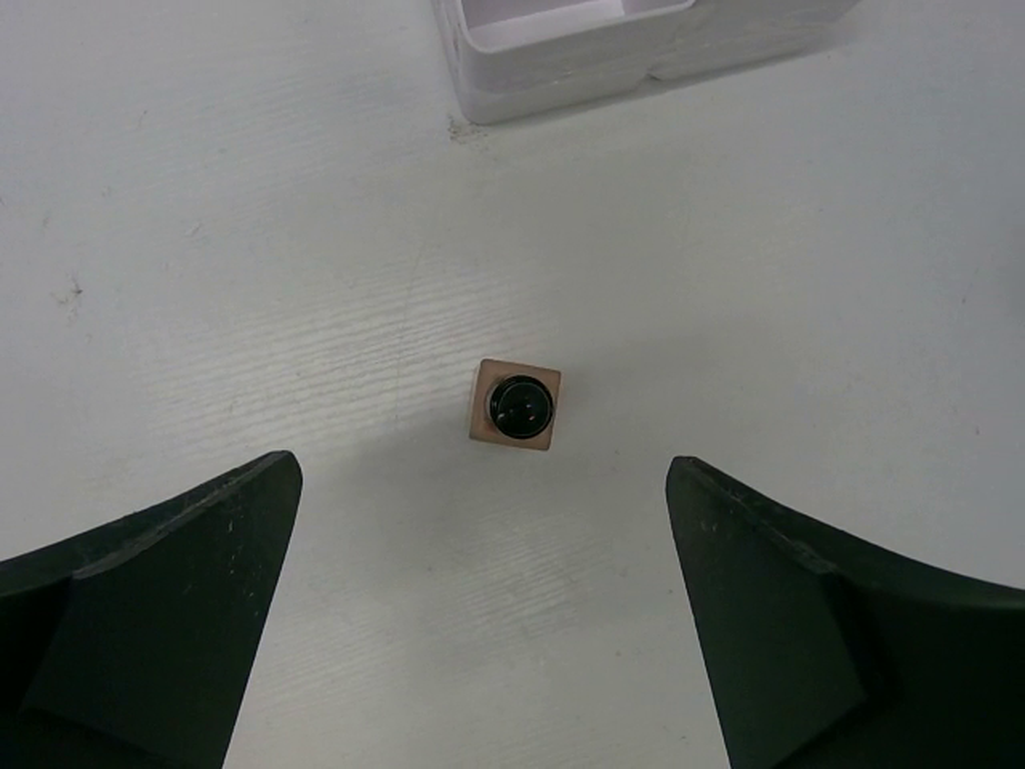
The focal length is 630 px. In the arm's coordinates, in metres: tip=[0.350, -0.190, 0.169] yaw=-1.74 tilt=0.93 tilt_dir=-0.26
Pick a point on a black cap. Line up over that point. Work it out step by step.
Black cap: pixel (516, 402)
Going straight down, the gripper lands at: (457, 442)
Offset right in the picture ≈ 0.015 m
Offset up in the picture ≈ 0.017 m
Picture right, in the arm's axes = (cos(yaw), sin(yaw)) = (cos(-1.74), sin(-1.74)) = (-0.168, -0.986)
Picture up, in the arm's axes = (-sin(yaw), cos(yaw)) = (0.986, -0.168)
Move = offset right × picture right + offset up × picture up = 0.015 × (-0.168, -0.986) + 0.017 × (0.986, -0.168) = (0.014, -0.018) m
Goal = tip + move = (0.350, -0.190) + (0.014, -0.018) = (0.364, -0.208) m
Length of the move = √(0.014² + (-0.018)²) = 0.023 m
Lined up already (within 0.02 m)? 0.023 ≥ 0.02, so no
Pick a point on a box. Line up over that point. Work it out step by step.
Box: pixel (625, 55)
Going straight down, the gripper lands at: (457, 442)
Offset right in the picture ≈ 0.068 m
Offset up in the picture ≈ 0.166 m
Picture right, in the arm's axes = (cos(yaw), sin(yaw)) = (cos(-1.74), sin(-1.74)) = (-0.168, -0.986)
Picture up, in the arm's axes = (-sin(yaw), cos(yaw)) = (0.986, -0.168)
Move = offset right × picture right + offset up × picture up = 0.068 × (-0.168, -0.986) + 0.166 × (0.986, -0.168) = (0.152, -0.095) m
Goal = tip + move = (0.350, -0.190) + (0.152, -0.095) = (0.502, -0.285) m
Length of the move = √(0.152² + (-0.095)²) = 0.179 m
Lined up already (within 0.02 m)? 0.179 ≥ 0.02, so no
